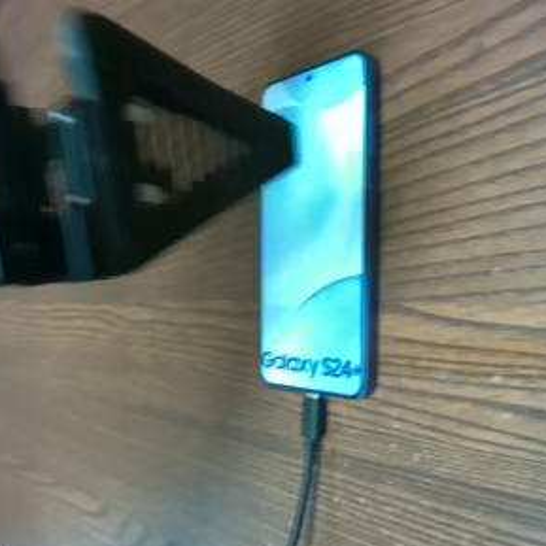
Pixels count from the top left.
Operator: How much does the phone at (320, 199) measure along its longest side? Measure in cm. Answer in JSON.
Robot: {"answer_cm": 15.5}
